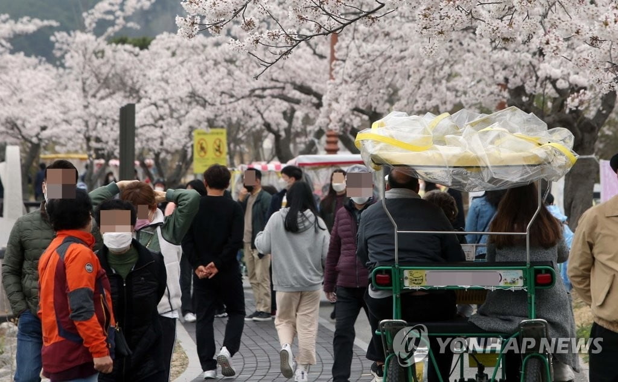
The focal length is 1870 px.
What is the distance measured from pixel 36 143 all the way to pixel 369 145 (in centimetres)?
6769

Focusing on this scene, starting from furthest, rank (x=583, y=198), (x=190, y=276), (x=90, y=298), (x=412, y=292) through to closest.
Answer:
(x=583, y=198), (x=190, y=276), (x=412, y=292), (x=90, y=298)

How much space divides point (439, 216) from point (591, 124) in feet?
69.1

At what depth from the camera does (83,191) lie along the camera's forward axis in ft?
34.2

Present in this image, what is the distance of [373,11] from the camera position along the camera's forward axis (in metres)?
16.3

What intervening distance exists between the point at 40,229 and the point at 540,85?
23.3 meters

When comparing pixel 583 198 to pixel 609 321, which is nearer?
pixel 609 321

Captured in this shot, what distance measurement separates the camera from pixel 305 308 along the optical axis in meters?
16.9

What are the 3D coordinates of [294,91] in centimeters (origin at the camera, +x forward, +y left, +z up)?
(5566, 44, 297)

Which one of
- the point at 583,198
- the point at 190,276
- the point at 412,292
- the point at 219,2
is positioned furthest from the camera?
the point at 583,198

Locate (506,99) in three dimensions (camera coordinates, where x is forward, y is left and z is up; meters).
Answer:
(36.34, -3.84, 1.78)

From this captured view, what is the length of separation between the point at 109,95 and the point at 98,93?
2015 mm

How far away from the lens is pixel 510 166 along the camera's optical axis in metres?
11.1

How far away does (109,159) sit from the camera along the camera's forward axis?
73750 millimetres

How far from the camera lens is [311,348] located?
642 inches

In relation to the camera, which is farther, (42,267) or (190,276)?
(190,276)

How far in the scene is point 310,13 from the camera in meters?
17.2

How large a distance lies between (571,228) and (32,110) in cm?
4702

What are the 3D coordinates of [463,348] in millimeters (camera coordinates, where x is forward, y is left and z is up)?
(11625, -961, -981)

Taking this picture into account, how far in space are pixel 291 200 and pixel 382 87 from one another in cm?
2642

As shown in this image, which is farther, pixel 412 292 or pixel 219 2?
pixel 219 2

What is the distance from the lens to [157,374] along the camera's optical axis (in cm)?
1155

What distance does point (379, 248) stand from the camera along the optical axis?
1190 cm
